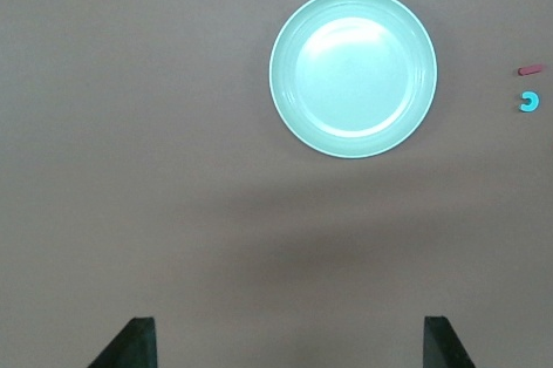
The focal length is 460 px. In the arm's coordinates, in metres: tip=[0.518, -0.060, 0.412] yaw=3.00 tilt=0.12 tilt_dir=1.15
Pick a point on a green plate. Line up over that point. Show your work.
Green plate: at (354, 59)
Going straight down, the gripper lands at: (322, 140)
Gap right in the image ~ 0.041 m
Gap up in the image ~ 0.097 m
Image right, in the arm's axes = (cos(yaw), sin(yaw)) = (cos(3.00), sin(3.00)) = (-0.990, 0.141)
Image up, in the arm's axes = (-sin(yaw), cos(yaw)) = (-0.141, -0.990)
Move = gap right * image right + gap up * image up = 0.041 * (-0.990, 0.141) + 0.097 * (-0.141, -0.990) = (-0.054, -0.090) m
Target = tip + move = (0.518, -0.060) + (-0.054, -0.090) = (0.464, -0.150) m
Length of the move = sqrt((-0.054)**2 + (-0.090)**2) = 0.105 m
Lined up before moving (within 0.02 m)? 0.105 >= 0.02, so no
